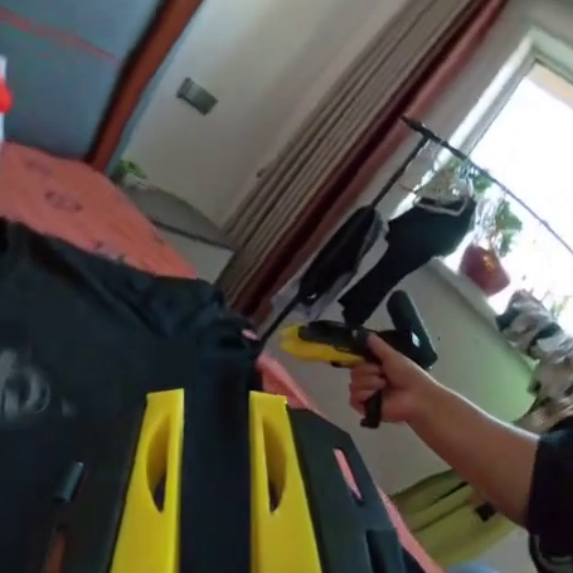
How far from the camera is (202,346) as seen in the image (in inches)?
21.84

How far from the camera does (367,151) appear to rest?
7.582 ft

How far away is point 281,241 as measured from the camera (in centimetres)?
239.7

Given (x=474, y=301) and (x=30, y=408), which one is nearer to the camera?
(x=30, y=408)

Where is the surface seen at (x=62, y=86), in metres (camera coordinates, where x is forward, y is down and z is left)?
(1.071, -0.804, 0.744)

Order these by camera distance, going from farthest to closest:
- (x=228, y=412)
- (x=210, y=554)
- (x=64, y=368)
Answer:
(x=228, y=412), (x=64, y=368), (x=210, y=554)

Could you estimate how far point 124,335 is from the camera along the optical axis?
45.6 centimetres

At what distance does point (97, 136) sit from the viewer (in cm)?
130.7

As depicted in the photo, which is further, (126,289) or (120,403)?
(126,289)

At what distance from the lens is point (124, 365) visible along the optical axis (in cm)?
39.8

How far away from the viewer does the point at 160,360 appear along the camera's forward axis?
0.45 meters

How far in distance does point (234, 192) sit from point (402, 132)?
3.983ft

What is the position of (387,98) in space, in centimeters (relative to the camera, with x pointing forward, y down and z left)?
(230.0, -128.0, -71.1)

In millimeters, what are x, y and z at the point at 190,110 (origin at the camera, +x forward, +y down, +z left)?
(2037, -1095, 512)

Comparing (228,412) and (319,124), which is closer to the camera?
(228,412)

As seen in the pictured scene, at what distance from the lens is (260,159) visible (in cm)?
257.2

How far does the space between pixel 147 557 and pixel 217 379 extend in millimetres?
463

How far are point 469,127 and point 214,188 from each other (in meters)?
1.84

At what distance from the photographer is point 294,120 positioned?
2.53 metres

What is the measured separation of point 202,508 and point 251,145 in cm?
249.0

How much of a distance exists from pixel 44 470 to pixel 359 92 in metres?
2.72

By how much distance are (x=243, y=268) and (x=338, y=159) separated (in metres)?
0.97

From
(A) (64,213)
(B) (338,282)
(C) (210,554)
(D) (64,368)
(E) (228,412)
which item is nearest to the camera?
(C) (210,554)
